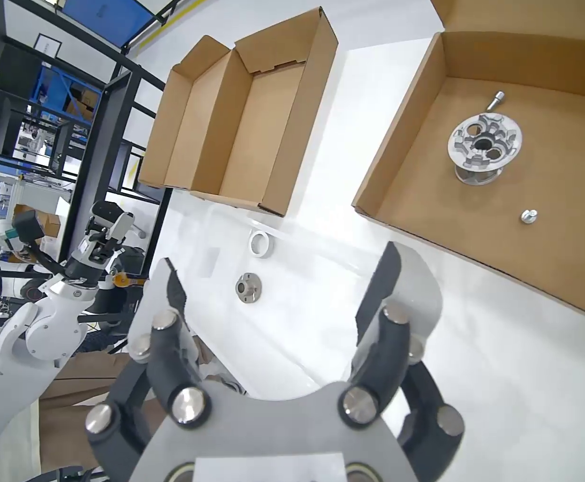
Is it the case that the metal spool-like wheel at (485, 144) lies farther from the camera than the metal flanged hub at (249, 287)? nope
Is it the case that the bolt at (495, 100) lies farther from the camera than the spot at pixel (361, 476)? yep
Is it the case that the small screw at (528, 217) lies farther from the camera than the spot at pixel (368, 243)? nope
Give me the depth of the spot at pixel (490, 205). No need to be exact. Somewhere near 24 centimetres.
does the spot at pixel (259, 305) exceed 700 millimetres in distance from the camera nope
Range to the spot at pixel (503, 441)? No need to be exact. Looks like 21 centimetres.
